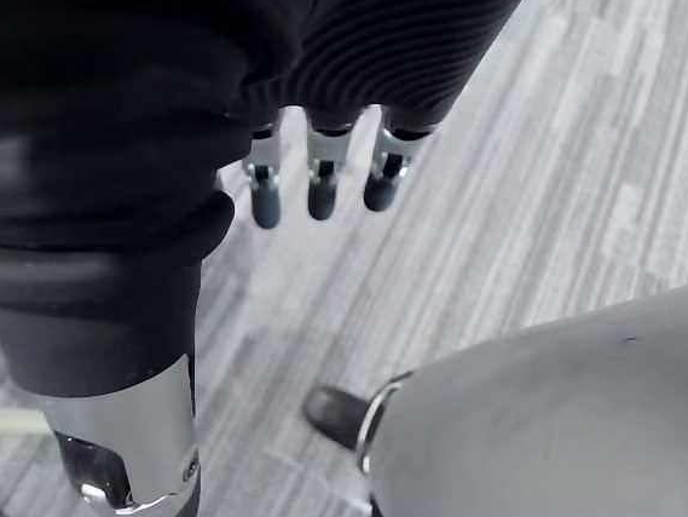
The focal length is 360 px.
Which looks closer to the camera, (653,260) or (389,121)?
(389,121)

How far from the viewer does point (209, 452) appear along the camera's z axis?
1.686ft

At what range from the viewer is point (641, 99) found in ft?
2.196

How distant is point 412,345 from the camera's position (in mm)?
552

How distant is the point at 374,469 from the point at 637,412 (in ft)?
0.308

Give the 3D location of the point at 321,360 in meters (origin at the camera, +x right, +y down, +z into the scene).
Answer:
(-0.036, 0.153, 0.550)

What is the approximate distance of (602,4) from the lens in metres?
0.746

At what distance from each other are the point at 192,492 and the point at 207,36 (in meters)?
0.087

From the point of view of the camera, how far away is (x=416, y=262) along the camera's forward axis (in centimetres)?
59.6

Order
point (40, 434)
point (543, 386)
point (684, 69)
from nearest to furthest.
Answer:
point (543, 386)
point (40, 434)
point (684, 69)

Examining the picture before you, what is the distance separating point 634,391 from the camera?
100 mm

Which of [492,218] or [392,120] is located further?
[492,218]

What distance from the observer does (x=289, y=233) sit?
622 millimetres

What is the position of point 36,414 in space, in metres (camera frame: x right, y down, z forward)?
(-0.484, 0.246, 0.539)

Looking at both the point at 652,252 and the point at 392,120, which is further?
the point at 652,252

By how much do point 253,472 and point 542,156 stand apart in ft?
2.202

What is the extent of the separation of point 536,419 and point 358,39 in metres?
0.105

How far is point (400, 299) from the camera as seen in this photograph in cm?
57.6

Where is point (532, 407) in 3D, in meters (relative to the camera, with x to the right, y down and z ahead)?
(0.052, 0.042, 0.107)

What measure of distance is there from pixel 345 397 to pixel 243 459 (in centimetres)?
16.7

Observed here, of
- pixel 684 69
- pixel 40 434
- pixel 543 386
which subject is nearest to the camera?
pixel 543 386

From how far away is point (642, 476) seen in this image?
12.2 centimetres

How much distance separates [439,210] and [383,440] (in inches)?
20.60
